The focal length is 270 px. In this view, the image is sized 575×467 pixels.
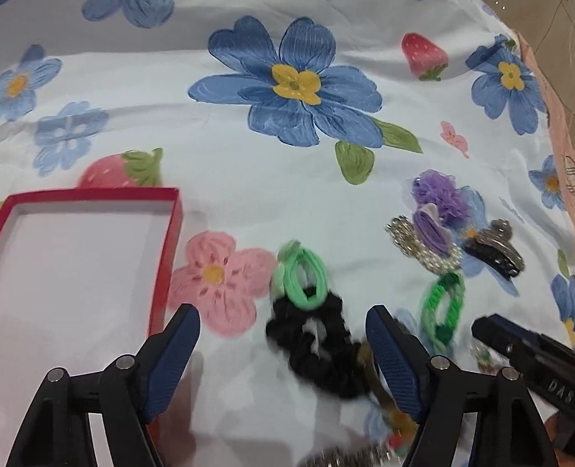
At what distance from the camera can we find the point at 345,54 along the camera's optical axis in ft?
1.220

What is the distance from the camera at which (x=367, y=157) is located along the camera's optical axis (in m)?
0.290

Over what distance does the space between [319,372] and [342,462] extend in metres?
0.069

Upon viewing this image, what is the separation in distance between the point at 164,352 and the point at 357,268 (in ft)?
0.549

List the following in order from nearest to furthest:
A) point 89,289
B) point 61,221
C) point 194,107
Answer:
point 89,289
point 61,221
point 194,107

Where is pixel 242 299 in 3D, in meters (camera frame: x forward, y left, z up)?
(0.182, 0.032, -0.046)

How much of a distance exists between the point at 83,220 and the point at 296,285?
19.4 centimetres

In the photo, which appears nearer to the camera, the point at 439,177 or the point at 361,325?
the point at 361,325

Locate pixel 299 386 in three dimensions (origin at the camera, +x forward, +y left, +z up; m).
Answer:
(0.155, -0.008, -0.100)

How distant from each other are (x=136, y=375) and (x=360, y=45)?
506mm

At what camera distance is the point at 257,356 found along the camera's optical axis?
0.530ft

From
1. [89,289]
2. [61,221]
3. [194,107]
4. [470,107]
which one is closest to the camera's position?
[89,289]

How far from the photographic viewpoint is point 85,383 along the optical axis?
0.059 metres

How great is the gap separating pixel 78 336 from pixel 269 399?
0.141 m

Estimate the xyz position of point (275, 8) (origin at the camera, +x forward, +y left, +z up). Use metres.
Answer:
(0.294, 0.015, 0.334)

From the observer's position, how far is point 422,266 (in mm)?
228

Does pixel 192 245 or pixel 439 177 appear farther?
pixel 439 177

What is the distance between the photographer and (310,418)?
0.469 ft

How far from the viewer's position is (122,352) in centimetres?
14.1

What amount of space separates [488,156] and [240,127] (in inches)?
19.64

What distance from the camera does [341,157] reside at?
0.911ft

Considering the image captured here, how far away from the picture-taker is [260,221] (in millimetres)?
218

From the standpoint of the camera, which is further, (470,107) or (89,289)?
(470,107)
